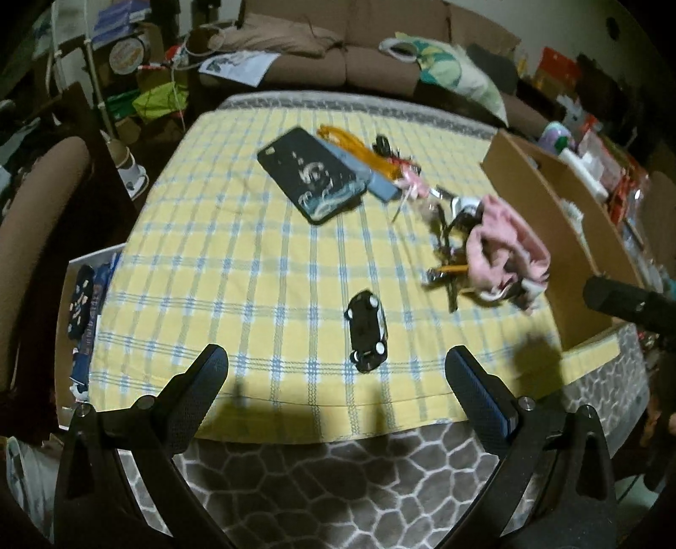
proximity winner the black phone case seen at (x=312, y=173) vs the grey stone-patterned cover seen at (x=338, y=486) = grey stone-patterned cover
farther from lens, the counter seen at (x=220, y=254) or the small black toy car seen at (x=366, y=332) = counter
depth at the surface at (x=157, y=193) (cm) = 28
